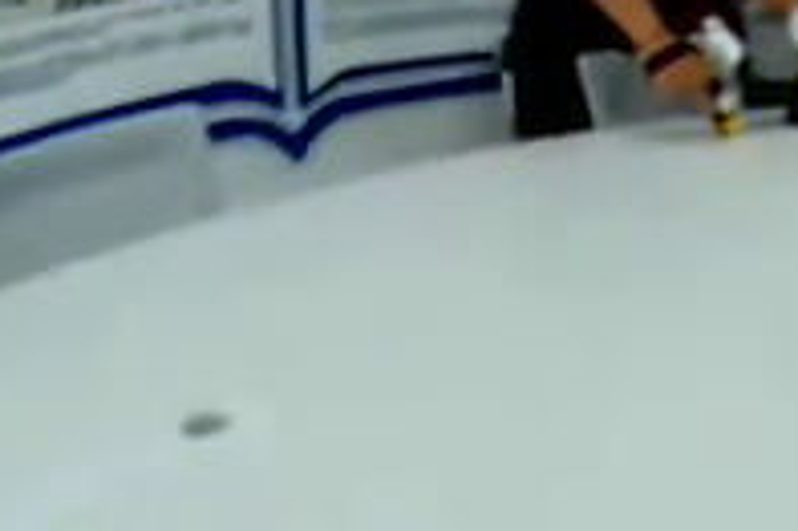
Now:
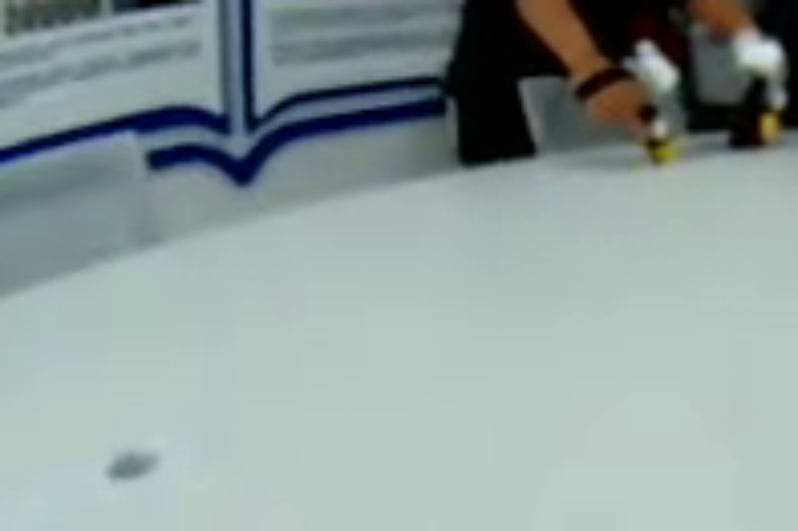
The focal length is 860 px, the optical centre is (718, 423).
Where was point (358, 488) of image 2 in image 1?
[437, 446]
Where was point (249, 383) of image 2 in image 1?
[321, 346]
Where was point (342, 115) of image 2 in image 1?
[396, 89]
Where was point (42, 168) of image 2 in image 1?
[102, 139]
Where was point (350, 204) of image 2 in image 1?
[411, 176]
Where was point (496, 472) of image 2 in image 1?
[574, 431]
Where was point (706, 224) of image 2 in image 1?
[768, 198]
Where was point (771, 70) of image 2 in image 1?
out of view
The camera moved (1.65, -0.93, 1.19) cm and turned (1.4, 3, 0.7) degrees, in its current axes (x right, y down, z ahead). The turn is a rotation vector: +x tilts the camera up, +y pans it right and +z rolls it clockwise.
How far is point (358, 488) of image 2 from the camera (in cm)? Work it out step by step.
Same point in image 1: (437, 446)
Lens distortion: too large to triangulate
Depth: about 44.6 cm
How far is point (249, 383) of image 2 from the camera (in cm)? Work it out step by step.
Same point in image 1: (321, 346)
Lens distortion: too large to triangulate
Depth: about 56.0 cm
